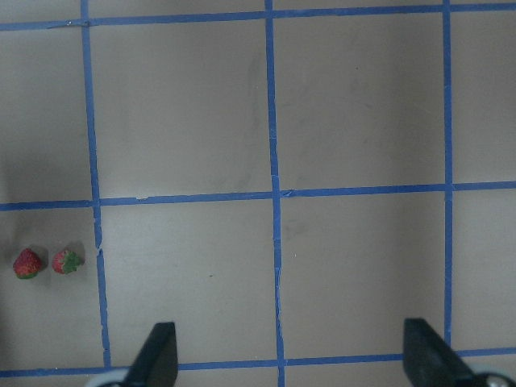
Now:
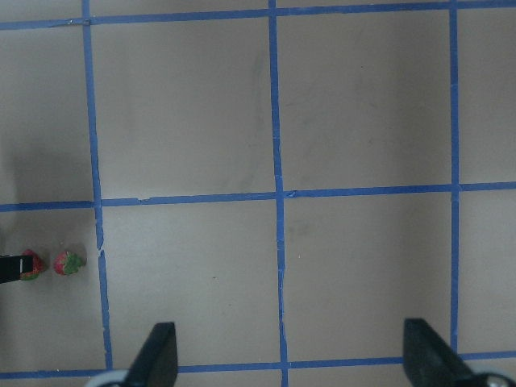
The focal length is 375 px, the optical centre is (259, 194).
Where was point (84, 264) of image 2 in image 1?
[82, 262]
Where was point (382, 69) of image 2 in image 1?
[377, 71]
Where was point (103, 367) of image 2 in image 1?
[101, 365]
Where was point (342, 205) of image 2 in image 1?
[337, 205]
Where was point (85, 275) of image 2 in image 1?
[84, 274]
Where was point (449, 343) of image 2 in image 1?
[446, 342]
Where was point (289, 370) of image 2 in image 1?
[286, 367]
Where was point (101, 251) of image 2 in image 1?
[99, 250]
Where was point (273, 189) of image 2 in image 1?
[270, 189]
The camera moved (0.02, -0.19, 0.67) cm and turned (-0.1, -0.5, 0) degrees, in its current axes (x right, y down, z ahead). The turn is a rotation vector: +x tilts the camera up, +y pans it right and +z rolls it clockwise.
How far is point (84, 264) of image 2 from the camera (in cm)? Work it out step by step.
Match in image 1: (82, 262)
Lens distortion: small
With the camera's turn undone = (82, 262) rotated by (0.1, 0.5, 0) degrees = (86, 261)
Disparity in y = 261 - 264 = -3 px, too small to triangulate
Estimated depth ≈ 50.9 cm
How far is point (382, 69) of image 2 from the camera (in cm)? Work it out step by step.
Match in image 1: (377, 71)
Lens distortion: small
With the camera's turn undone = (377, 71) rotated by (0.1, 0.5, 0) degrees = (381, 70)
Disparity in x = 381 - 382 = -1 px, too small to triangulate
Estimated depth ≈ 48.9 cm
